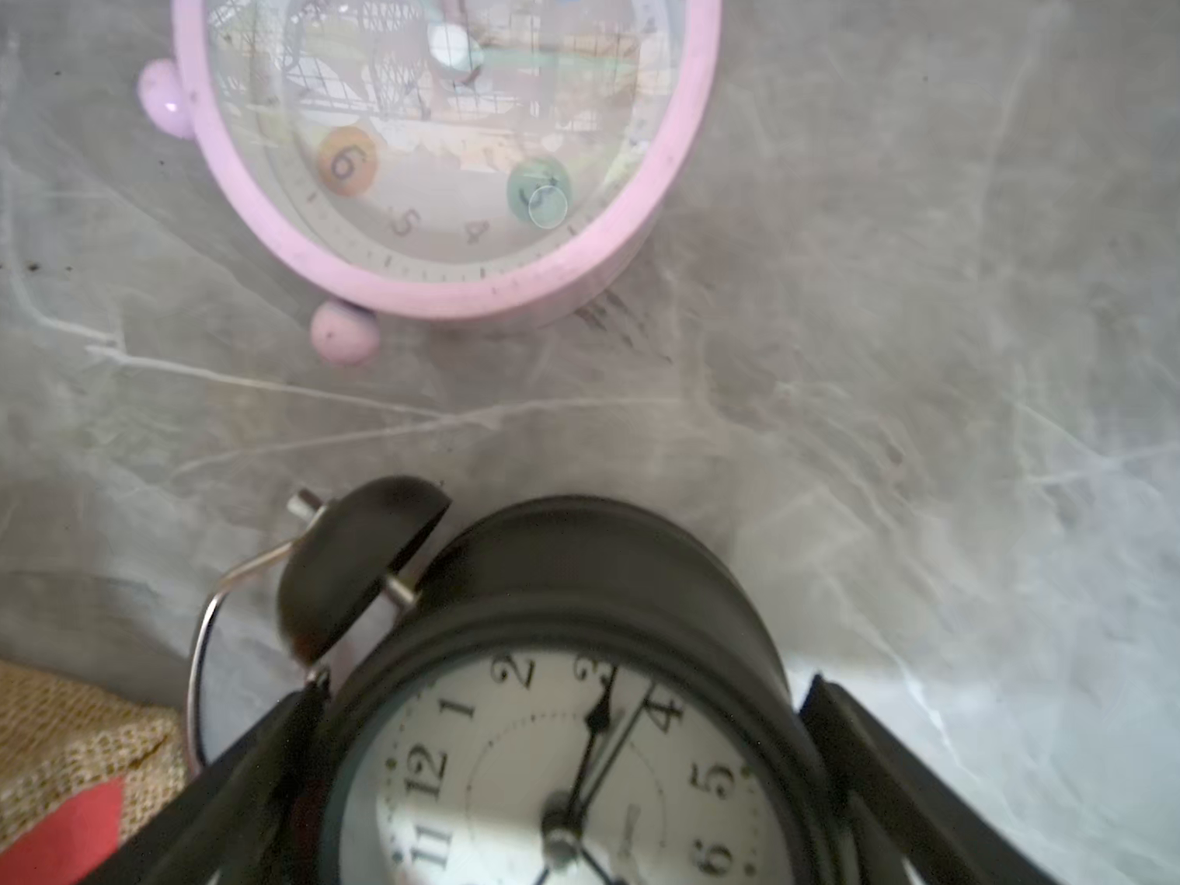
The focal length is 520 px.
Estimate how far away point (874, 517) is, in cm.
11.3
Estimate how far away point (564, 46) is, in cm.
8.9
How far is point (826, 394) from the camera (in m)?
0.11
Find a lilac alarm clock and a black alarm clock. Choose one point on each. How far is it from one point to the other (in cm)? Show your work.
Lilac alarm clock: pixel (443, 118), depth ≈ 9.1 cm
Black alarm clock: pixel (567, 733), depth ≈ 8.3 cm
Offset across the image ≈ 9.8 cm
Depth offset = 9.1 - 8.3 = 0.8 cm
Straight-line distance = sqrt(offset across the image^2 + depth offset^2) = sqrt(9.8^2 + 0.8^2) = 9.8 cm
